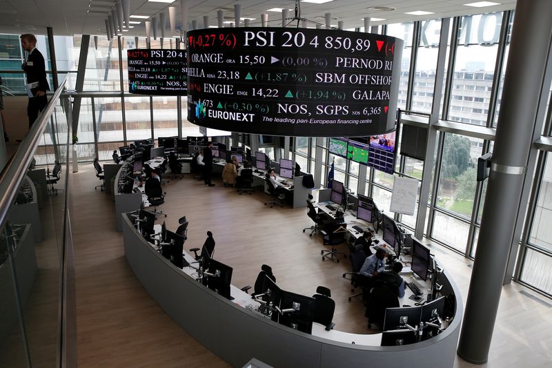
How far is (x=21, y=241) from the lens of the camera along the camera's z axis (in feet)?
3.59

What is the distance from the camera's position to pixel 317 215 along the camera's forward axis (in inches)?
416

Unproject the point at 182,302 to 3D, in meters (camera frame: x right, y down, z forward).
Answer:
(-1.47, 1.87, 6.66)

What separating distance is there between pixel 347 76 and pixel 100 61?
17.9 metres

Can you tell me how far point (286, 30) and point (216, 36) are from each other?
1.71 ft

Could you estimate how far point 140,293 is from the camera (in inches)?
307

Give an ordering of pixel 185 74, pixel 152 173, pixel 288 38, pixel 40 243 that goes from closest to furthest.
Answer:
pixel 40 243, pixel 288 38, pixel 185 74, pixel 152 173

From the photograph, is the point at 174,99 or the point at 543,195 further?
the point at 174,99

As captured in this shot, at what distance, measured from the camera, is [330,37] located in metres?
2.49

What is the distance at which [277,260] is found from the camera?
9.29 metres

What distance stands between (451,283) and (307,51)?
5.15 metres

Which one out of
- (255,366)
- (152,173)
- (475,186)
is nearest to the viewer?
(255,366)

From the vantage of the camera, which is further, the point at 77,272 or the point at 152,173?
the point at 152,173

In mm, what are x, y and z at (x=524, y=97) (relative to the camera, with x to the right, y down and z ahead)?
(3209, -1113, 5465)

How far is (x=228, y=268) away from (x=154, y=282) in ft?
6.81

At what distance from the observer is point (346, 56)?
2580 mm

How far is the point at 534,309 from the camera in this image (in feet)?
25.8

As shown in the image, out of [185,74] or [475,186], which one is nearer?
[185,74]

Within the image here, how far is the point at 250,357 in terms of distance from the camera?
18.6 ft

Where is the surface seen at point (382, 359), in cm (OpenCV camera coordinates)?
(124, 204, 493)

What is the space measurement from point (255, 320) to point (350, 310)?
2.59 meters

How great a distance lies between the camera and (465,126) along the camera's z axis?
9461 millimetres

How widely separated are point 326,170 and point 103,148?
33.8 feet
